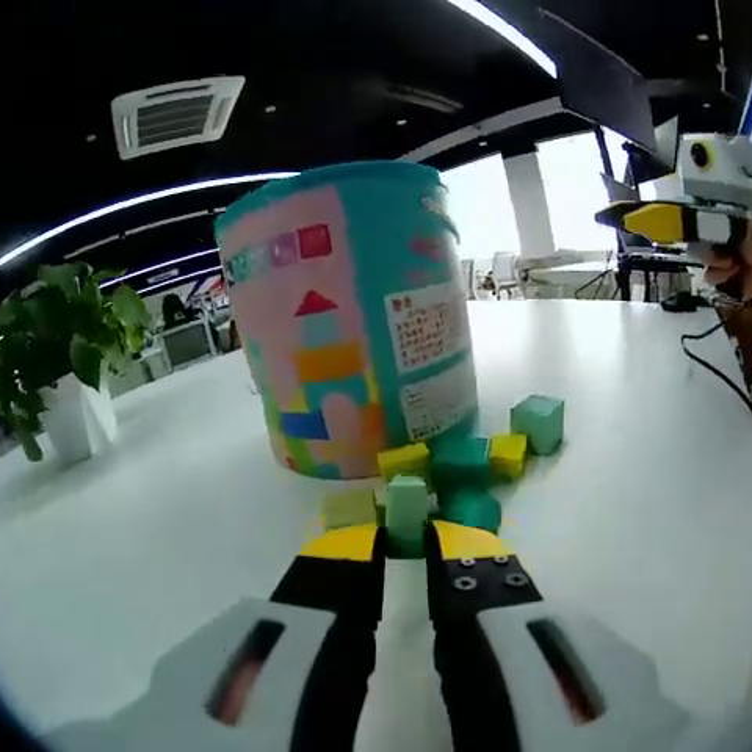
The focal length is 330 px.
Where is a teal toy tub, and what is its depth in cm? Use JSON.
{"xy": [345, 314], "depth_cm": 18.7}
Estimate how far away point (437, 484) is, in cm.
17.6
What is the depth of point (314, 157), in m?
3.788
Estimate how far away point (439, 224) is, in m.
0.201
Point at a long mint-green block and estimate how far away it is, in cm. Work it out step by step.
Location: (406, 508)
Endpoints: (386, 516), (427, 518)
Span in pixels = sqrt((427 - 386)^2 + (518 - 516)^2) = 41 px
Real span: about 1.5 cm
Depth = focal length * real span / span in pixels = 330 * 1.5 / 41 = 12.1 cm
